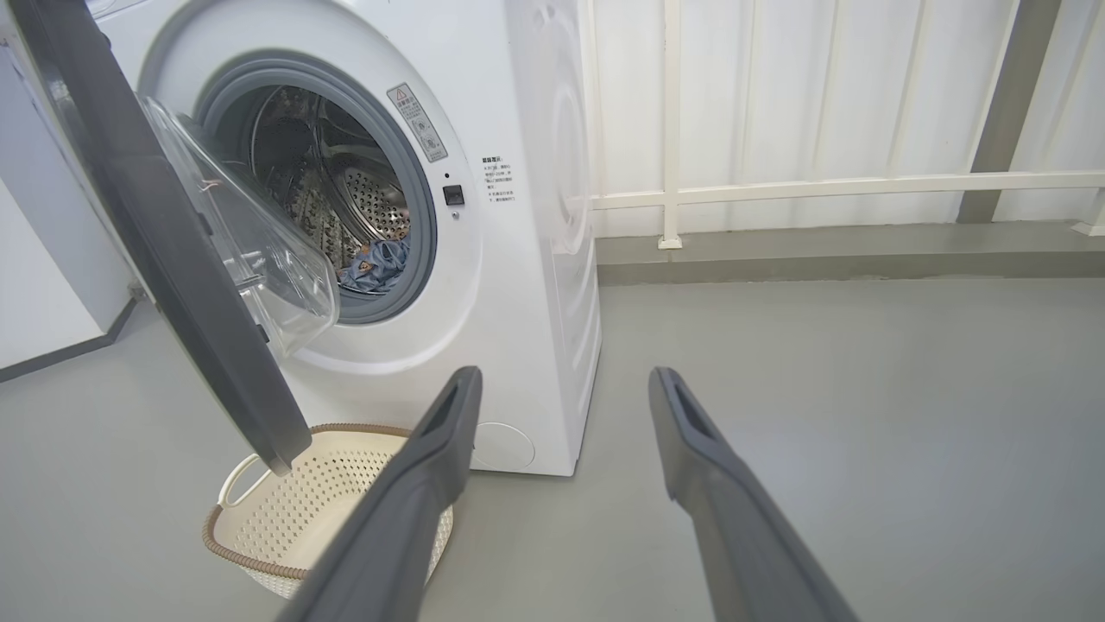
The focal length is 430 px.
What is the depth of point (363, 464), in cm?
65.4
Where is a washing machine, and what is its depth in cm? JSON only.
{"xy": [385, 113], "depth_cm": 43.8}
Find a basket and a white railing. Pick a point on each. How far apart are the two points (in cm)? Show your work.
Basket: at (270, 529), depth ≈ 58.4 cm
White railing: at (964, 180), depth ≈ 105.8 cm
Difference across the image ≈ 157.2 cm
Depth difference = 105.8 − 58.4 = 47.4 cm
Straight-line distance = √(difference across the image² + depth difference²) = √(157.2² + 47.4²) = 164.2 cm
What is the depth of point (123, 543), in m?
0.657
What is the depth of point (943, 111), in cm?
100.4
